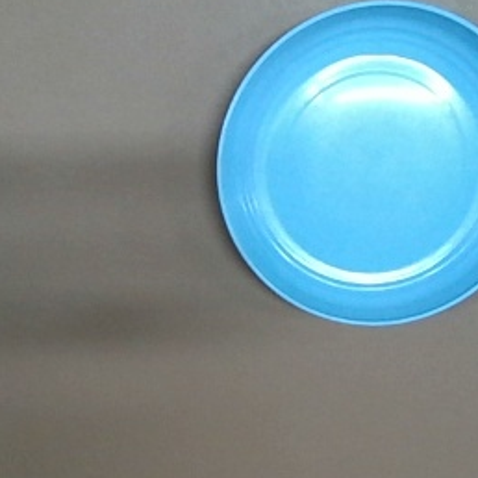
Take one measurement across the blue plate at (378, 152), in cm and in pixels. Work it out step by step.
Real span ≈ 19.7 cm
Edge pixels: (379, 0), (379, 323)
Span in the image = 323 - 0 = 323 px
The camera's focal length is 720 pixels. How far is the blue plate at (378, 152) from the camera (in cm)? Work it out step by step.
Distance from the camera = focal length × real span / span in the image = 720 × 19.7 / 323 = 43.9 cm
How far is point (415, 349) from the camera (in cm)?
49.2
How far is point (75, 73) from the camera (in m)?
0.448
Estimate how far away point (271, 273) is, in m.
0.458
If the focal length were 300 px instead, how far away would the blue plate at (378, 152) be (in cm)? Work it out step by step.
Distance from the camera = focal length × real span / span in the image = 300 × 19.7 / 323 = 18.3 cm
